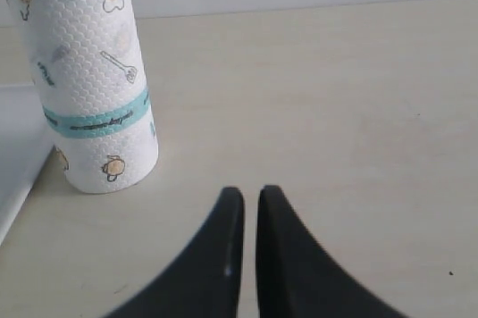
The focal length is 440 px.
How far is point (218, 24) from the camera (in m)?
0.65
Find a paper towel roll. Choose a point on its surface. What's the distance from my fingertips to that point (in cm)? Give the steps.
Where the fingertips would meet: pixel (252, 216), depth ~ 12.0 cm
Paper towel roll: pixel (82, 56), depth ~ 30.5 cm
Forward = object depth - fingertip depth = 30.5 - 12.0 = 18.5 cm
Right of the fingertips ~ -11.8 cm
Down from the fingertips ~ -6.2 cm
Distance = sqrt(forward**2 + right**2 + down**2) = sqrt(18.5**2 + (-11.8)**2 + (-6.2)**2) = 22.8 cm
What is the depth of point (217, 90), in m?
0.50
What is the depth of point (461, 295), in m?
0.28
